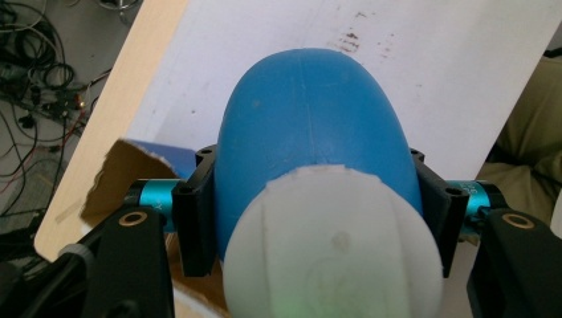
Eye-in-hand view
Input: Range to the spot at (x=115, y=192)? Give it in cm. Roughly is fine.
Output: 31 centimetres.
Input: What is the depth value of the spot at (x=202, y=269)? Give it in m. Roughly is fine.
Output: 0.09 metres.
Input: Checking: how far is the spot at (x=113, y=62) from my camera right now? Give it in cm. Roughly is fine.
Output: 121 centimetres.
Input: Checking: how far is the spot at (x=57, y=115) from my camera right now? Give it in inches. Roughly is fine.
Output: 46 inches.
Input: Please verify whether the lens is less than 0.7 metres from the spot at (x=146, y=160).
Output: Yes.
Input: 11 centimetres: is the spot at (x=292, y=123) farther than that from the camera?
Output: No.
